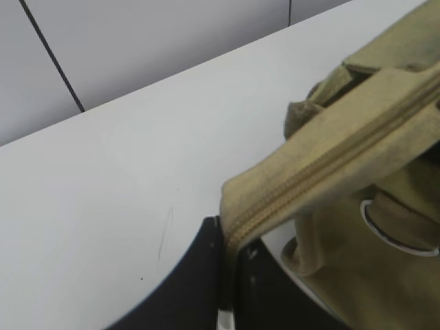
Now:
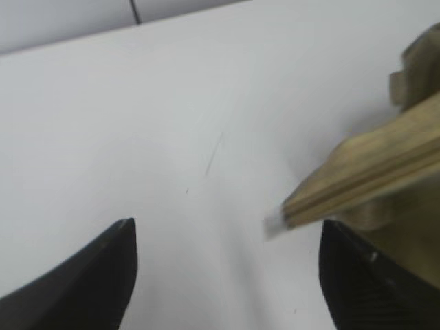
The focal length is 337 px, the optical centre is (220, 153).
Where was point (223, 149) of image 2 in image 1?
[177, 222]
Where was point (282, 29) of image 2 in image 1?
[216, 98]
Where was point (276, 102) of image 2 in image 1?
[221, 165]
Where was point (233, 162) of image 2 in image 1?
[189, 233]
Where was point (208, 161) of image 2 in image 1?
[165, 237]
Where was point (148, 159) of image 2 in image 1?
[105, 249]
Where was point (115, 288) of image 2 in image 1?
on the gripper
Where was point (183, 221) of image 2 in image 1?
hidden
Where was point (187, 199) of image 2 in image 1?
[148, 281]
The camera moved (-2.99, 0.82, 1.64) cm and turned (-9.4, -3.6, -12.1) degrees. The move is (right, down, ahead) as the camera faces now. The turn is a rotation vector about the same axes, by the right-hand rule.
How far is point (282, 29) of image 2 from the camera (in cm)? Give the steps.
Match in image 1: (216, 98)
Lens distortion: small
Without the rotation = (216, 98) rotated by (9.4, 3.6, 12.1) degrees = (255, 42)
Parallax in x = 255 - 282 = -27 px
Pixels from centre = 255 - 220 = 35 px
Depth = (focal length * move right - pixels from centre * move ahead) / parallax = (337 * (-2.99) - 35 * 1.64) / (-27) = (-1007.63 - 57.4) / (-27) = -1065.03 / (-27) = 39.4 cm
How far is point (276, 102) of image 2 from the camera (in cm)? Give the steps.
Match in image 1: (221, 165)
Lens distortion: small
Without the rotation = (221, 165) rotated by (9.4, 3.6, 12.1) degrees = (245, 112)
Parallax in x = 245 - 276 = -31 px
Pixels from centre = 245 - 220 = 25 px
Depth = (focal length * move right - pixels from centre * move ahead) / parallax = (337 * (-2.99) - 25 * 1.64) / (-31) = (-1007.63 - 41) / (-31) = -1048.63 / (-31) = 33.8 cm
